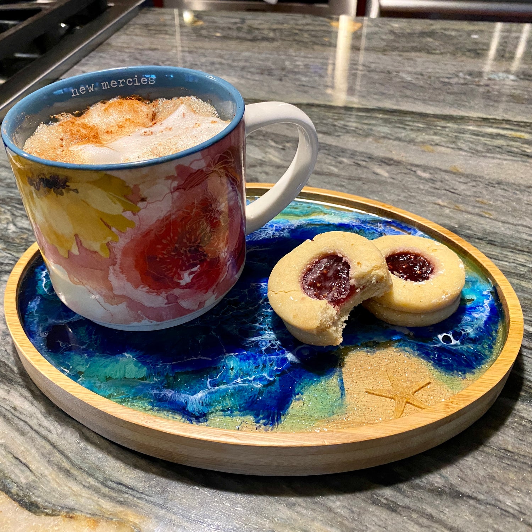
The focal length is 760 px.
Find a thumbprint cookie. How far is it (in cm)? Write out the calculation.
Position in the image: (326, 285)
Endpoints: (282, 320), (374, 245)
Size in pixels = √((374 − 282)² + (320 − 245)²) = 119 px
Actual size ≈ 5.0 cm
Depth = focal length × actual size ÷ size in pixels = 760 × 5.0 ÷ 119 = 31.9 cm
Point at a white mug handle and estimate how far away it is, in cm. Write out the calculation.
Position in the image: (295, 166)
Endpoints: (269, 221), (288, 104)
Size in pixels = √((288 − 269)² + (221 − 104)²) = 119 px
Actual size ≈ 5.5 cm
Depth = focal length × actual size ÷ size in pixels = 760 × 5.5 ÷ 119 = 35.1 cm
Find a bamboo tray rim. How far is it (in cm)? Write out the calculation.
Position in the image: (298, 440)
Endpoints: (26, 361), (522, 328)
Size in pixels = √((522 − 26)² + (361 − 328)²) = 497 px
Actual size ≈ 19.6 cm
Depth = focal length × actual size ÷ size in pixels = 760 × 19.6 ÷ 497 = 30.0 cm
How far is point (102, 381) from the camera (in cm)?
30.8
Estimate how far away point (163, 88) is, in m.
0.35
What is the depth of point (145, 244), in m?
0.30
